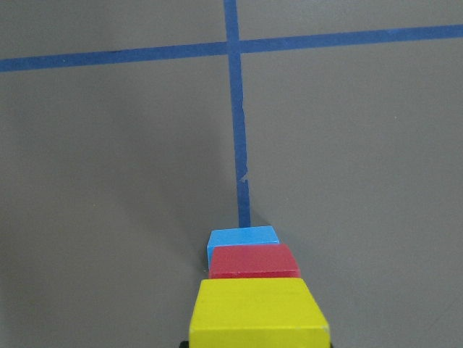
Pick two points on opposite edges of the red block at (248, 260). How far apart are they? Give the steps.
Real size ≈ 4.9 cm
Edge pixels: (211, 261), (295, 260)
Size in the image = √((295 − 211)² + (261 − 260)²) = 84 px
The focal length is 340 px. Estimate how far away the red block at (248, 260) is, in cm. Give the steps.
Depth = focal length × real size ÷ size in the image = 340 × 4.9 ÷ 84 = 19.8 cm
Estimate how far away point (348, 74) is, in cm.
26.8
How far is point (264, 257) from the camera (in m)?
0.201
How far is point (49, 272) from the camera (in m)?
0.284
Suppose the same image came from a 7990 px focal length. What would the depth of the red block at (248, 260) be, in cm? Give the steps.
Depth = focal length × real size ÷ size in the image = 7990 × 4.9 ÷ 84 = 466.1 cm
